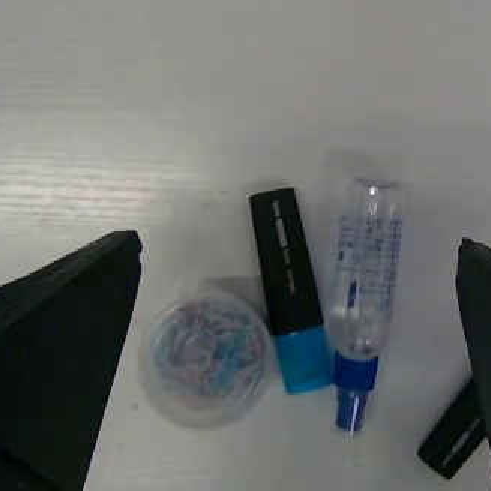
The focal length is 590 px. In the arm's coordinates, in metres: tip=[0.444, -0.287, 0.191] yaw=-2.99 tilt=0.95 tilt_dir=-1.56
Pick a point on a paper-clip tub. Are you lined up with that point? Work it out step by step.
Paper-clip tub: pixel (203, 356)
Where the gripper would land if lowered vertically: (248, 231)
Error right in the image ≈ -0.022 m
Error up in the image ≈ -0.055 m
Image right, in the arm's axes = (cos(yaw), sin(yaw)) = (cos(-2.99), sin(-2.99)) = (-0.989, -0.151)
Image up, in the arm's axes = (-sin(yaw), cos(yaw)) = (0.151, -0.989)
Move = error right × image right + error up × image up = -0.022 × (-0.989, -0.151) + (-0.055) × (0.151, -0.989) = (0.013, 0.058) m
Target = tip + move = (0.444, -0.287) + (0.013, 0.058) = (0.457, -0.229) m
Distance to move = √(0.013² + 0.058²) = 0.059 m
Lined up (within 0.02 m)? 0.059 ≥ 0.02, so no
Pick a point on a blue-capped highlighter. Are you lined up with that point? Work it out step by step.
Blue-capped highlighter: pixel (289, 292)
Where the gripper would land if lowered vertically: (248, 231)
Error right in the image ≈ 0.021 m
Error up in the image ≈ -0.029 m
Image right, in the arm's axes = (cos(yaw), sin(yaw)) = (cos(-2.99), sin(-2.99)) = (-0.989, -0.151)
Image up, in the arm's axes = (-sin(yaw), cos(yaw)) = (0.151, -0.989)
Move = error right × image right + error up × image up = 0.021 × (-0.989, -0.151) + (-0.029) × (0.151, -0.989) = (-0.025, 0.026) m
Target = tip + move = (0.444, -0.287) + (-0.025, 0.026) = (0.419, -0.261) m
Distance to move = √((-0.025)² + 0.026²) = 0.036 m
Lined up (within 0.02 m)? 0.036 ≥ 0.02, so no
